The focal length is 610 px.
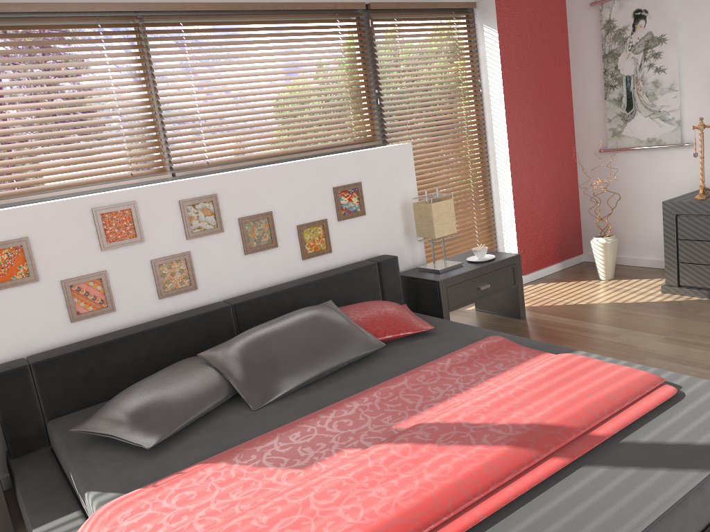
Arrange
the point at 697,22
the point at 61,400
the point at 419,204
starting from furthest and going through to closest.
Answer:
the point at 697,22, the point at 419,204, the point at 61,400

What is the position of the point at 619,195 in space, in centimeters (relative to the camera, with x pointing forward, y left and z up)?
(451, -194, 52)

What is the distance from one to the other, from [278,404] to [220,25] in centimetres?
220

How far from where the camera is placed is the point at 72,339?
2823mm

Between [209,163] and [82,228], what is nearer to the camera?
[82,228]

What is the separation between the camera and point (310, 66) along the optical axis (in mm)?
3791

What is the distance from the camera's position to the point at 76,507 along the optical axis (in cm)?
212

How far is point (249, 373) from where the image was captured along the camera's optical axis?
2498 mm

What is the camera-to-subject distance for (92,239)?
2.83 meters

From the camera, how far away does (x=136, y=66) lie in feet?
10.4

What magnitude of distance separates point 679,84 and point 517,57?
43.5 inches

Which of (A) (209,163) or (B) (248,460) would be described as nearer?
(B) (248,460)

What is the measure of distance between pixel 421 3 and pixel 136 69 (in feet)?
6.60

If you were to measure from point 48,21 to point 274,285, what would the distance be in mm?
1667

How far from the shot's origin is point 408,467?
5.71 feet

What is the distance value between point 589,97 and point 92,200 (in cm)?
374

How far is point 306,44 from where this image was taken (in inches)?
146

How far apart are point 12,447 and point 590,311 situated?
3247 mm

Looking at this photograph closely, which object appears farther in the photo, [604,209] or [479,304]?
[604,209]

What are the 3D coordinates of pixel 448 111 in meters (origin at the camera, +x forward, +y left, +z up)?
(4.39, -0.67, 1.10)

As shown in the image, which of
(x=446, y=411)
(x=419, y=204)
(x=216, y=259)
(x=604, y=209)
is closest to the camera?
(x=446, y=411)

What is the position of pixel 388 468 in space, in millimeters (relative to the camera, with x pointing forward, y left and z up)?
(1751, -96, -577)

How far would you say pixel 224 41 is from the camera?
346 centimetres
